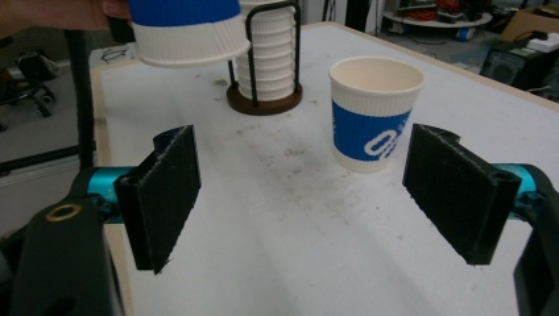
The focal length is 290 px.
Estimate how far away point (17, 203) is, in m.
1.119
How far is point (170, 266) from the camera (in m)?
0.212
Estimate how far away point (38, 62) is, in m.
1.825
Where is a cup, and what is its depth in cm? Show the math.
Pixel: (377, 82)
Edges: (377, 57), (377, 170)
Span in the image = 170 - 57 = 113 px
Actual span ≈ 11.0 cm
Depth = focal length * actual span / span in the image = 290 * 11.0 / 113 = 28.2 cm
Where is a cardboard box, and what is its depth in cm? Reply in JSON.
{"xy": [526, 23], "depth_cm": 216.3}
